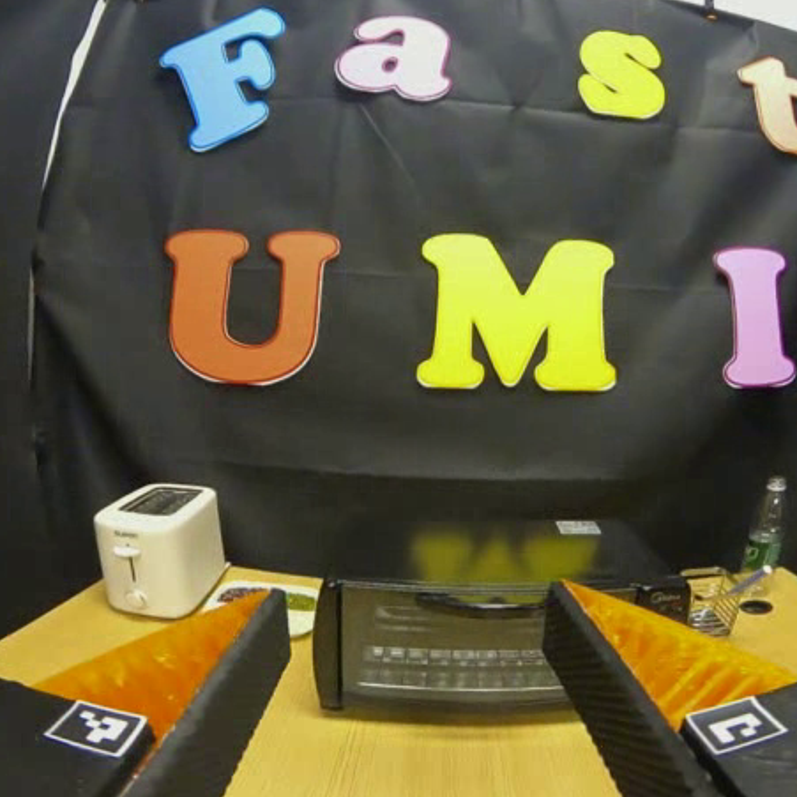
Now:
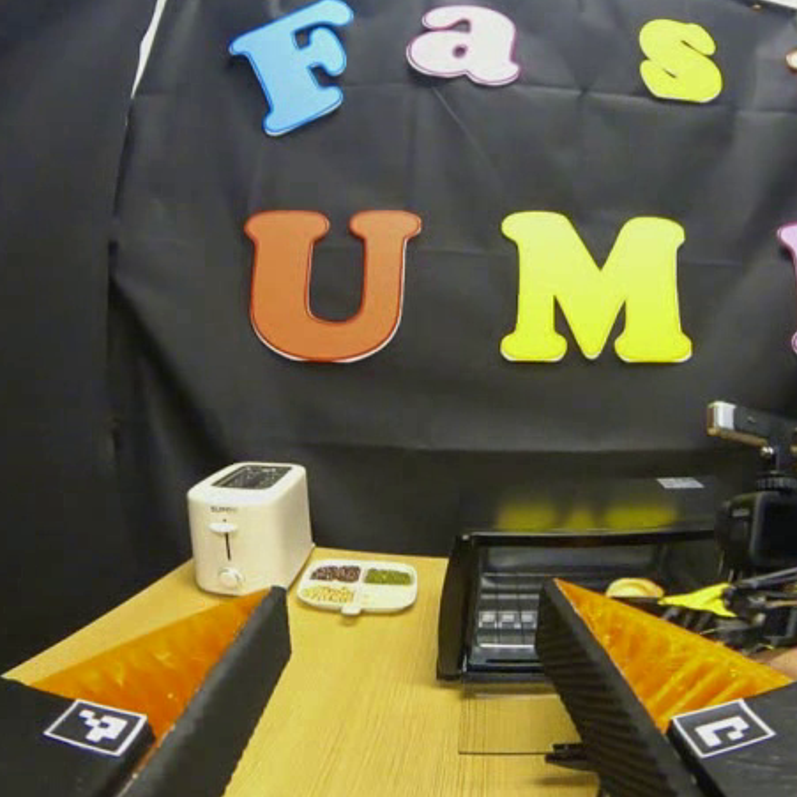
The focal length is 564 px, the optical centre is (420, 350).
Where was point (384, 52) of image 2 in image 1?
[313, 65]
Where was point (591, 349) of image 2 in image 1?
[509, 376]
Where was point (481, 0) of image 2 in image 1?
[418, 11]
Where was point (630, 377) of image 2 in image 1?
[549, 405]
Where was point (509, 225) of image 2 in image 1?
[430, 247]
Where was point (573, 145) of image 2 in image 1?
[502, 164]
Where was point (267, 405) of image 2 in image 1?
[184, 426]
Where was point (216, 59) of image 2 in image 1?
[147, 71]
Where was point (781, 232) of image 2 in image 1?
[718, 256]
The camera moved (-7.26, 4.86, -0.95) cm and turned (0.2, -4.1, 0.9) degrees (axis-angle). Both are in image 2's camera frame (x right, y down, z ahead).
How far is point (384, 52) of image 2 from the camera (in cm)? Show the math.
Same point in image 1: (313, 65)
Lens distortion: too large to triangulate
Estimated depth ≈ 93.9 cm
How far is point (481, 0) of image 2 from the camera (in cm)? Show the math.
Same point in image 1: (418, 11)
Lens distortion: too large to triangulate
Estimated depth ≈ 94.0 cm
